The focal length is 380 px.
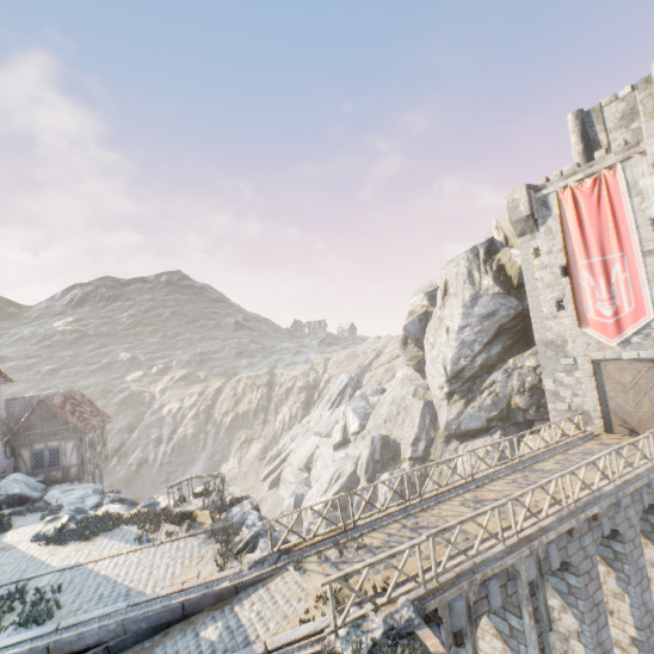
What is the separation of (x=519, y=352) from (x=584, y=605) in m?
16.1

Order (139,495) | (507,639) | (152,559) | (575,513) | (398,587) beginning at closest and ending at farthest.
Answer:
(398,587) → (507,639) → (575,513) → (152,559) → (139,495)

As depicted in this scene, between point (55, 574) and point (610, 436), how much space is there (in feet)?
82.2

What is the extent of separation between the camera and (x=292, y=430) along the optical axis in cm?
5449

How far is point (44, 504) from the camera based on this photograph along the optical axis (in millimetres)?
21901

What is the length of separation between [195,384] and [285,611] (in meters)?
67.5

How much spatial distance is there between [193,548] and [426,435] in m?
22.1

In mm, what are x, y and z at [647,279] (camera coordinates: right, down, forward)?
(15389, -2251, 17758)

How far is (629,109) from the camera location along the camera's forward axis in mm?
21961

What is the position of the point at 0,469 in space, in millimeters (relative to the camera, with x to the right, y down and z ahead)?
(-20627, 9028, 25161)

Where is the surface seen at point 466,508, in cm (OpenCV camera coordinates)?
(504, 656, 1380)

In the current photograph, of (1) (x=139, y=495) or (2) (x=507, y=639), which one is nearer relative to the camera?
(2) (x=507, y=639)

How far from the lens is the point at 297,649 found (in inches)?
334

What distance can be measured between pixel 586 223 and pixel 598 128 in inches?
347

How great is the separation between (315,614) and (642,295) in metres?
19.6

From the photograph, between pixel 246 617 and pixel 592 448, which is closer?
pixel 246 617

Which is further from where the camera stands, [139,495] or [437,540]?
[139,495]

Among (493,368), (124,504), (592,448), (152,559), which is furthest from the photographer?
(493,368)

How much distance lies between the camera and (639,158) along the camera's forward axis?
1749cm

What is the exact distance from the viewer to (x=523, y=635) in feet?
36.3

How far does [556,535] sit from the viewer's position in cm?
1194

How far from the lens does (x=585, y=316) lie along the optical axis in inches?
799

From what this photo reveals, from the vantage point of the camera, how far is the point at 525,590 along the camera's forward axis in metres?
11.0
